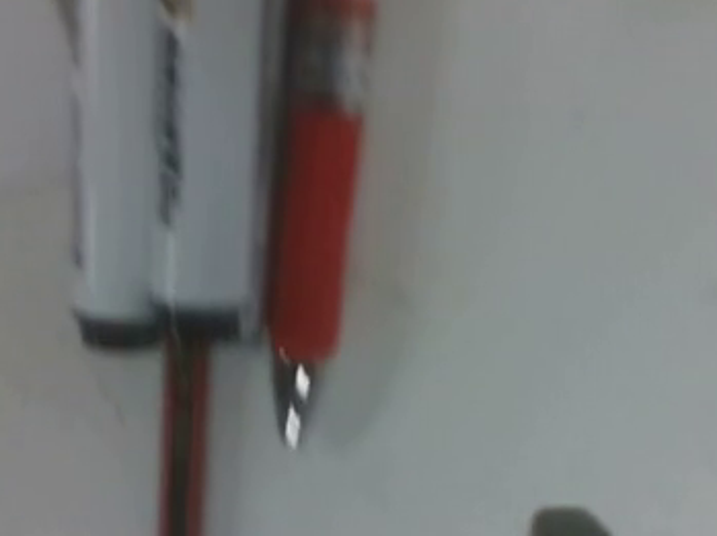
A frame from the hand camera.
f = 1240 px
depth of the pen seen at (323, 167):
7.8 in.
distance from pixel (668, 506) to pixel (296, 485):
2.6 in.
